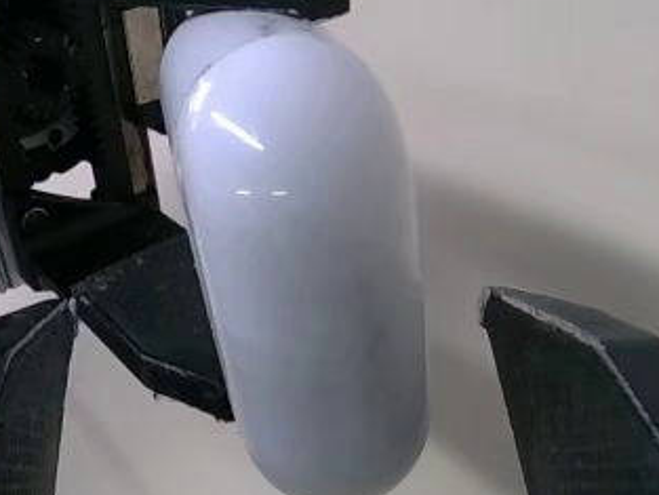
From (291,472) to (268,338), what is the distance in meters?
0.02

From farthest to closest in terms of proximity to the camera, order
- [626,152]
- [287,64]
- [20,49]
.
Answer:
[626,152] > [20,49] > [287,64]

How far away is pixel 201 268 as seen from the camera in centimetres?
8.2

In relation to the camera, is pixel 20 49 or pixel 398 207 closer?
pixel 398 207

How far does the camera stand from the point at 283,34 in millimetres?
79

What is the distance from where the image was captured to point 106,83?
0.478 feet

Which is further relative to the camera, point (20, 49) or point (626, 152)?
point (626, 152)

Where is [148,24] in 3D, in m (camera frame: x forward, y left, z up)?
(0.142, 0.032, 0.039)

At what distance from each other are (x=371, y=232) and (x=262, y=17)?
0.03m

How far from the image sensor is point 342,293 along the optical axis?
0.08 m

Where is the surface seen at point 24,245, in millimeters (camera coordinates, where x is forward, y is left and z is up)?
(155, 60, 0)

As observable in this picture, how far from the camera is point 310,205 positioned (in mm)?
74

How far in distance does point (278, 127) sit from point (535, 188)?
0.657ft

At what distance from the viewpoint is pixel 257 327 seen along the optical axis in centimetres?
7.9

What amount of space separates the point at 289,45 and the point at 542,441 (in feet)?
0.16

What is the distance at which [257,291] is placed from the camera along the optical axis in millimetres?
77

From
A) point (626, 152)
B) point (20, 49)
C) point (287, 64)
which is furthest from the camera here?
point (626, 152)

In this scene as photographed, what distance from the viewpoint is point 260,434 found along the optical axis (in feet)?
0.28

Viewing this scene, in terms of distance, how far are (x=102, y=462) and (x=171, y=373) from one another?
178mm

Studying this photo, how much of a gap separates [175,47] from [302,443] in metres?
0.04

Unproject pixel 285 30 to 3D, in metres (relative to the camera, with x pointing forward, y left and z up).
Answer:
(0.080, 0.004, 0.021)

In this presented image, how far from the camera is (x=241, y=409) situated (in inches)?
3.43

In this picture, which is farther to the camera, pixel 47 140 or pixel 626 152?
pixel 626 152
